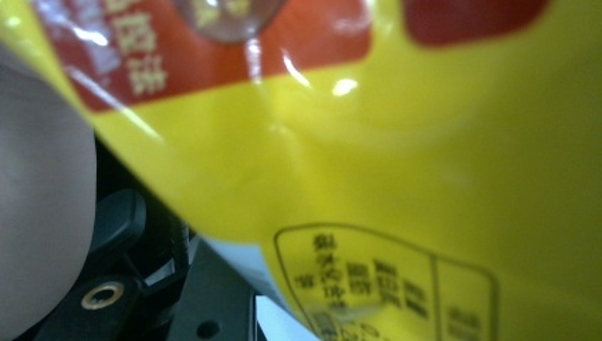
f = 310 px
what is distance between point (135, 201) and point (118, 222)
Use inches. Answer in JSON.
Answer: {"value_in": 1.0}
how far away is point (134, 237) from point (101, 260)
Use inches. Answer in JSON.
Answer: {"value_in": 1.2}
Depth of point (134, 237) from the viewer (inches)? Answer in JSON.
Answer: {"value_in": 10.5}
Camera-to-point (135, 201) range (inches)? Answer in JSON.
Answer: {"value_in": 11.3}
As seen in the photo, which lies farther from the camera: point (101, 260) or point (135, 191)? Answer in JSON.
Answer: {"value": "point (135, 191)"}
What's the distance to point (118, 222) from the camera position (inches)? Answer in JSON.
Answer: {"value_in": 10.6}
